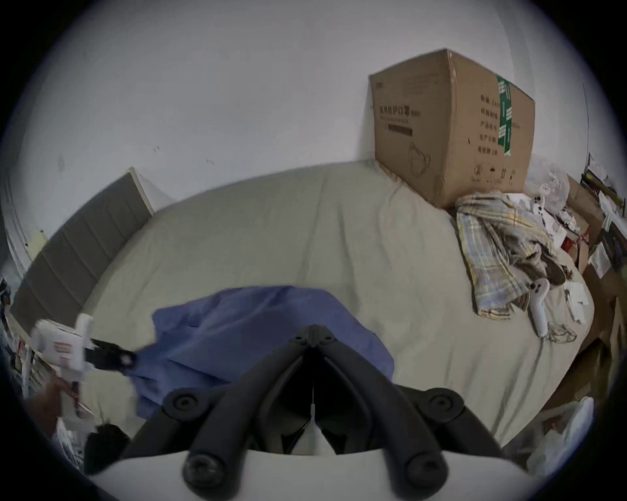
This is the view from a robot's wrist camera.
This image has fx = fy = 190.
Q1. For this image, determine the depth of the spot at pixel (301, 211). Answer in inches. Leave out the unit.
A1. 21.7

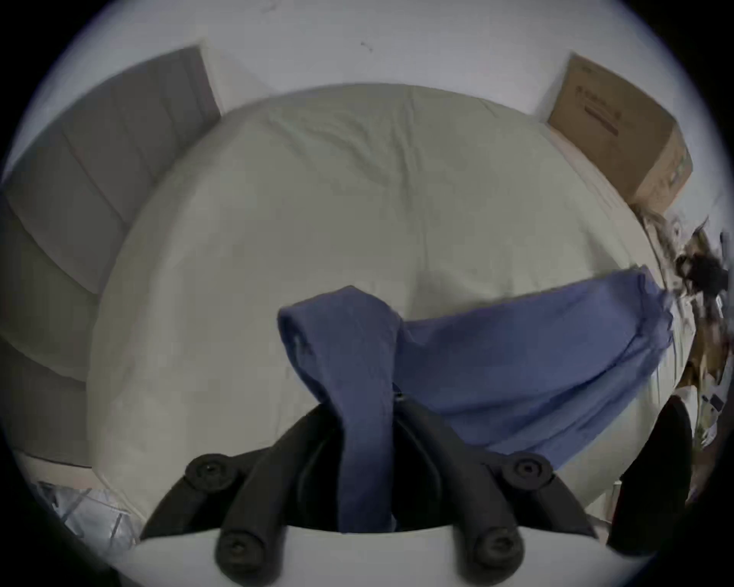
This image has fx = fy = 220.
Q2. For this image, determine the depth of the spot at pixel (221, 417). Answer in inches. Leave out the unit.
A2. 6.0

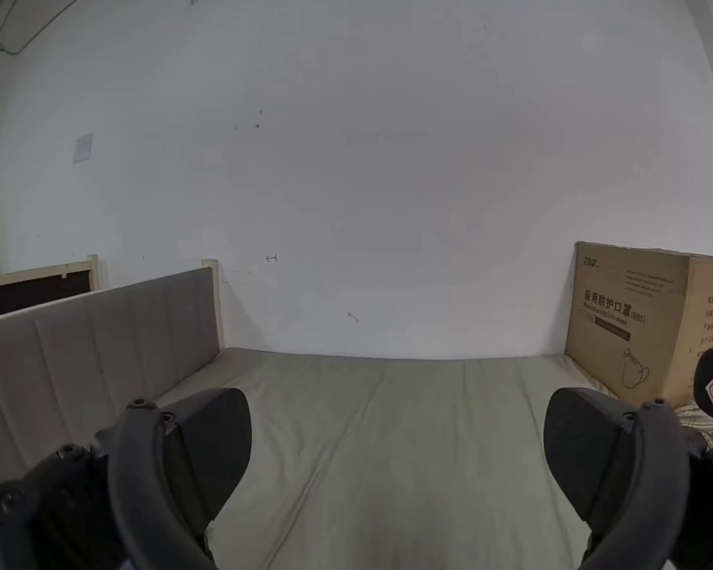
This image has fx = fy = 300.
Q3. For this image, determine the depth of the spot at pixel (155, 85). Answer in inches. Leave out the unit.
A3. 43.4

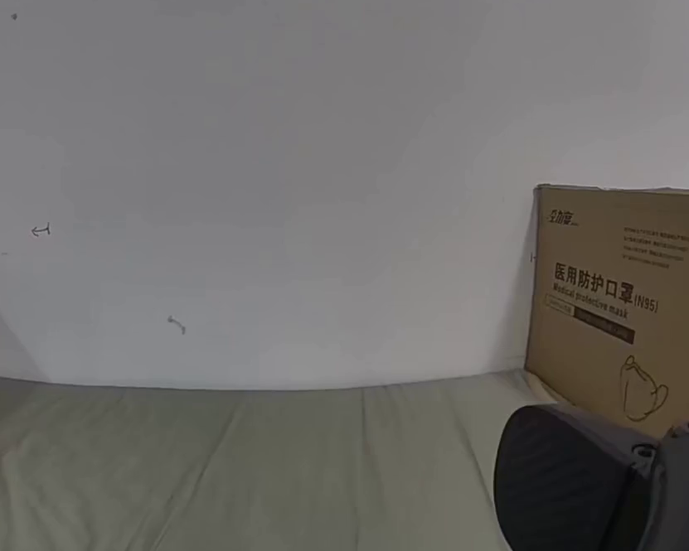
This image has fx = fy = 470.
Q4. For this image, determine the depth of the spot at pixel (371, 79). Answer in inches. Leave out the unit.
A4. 40.7

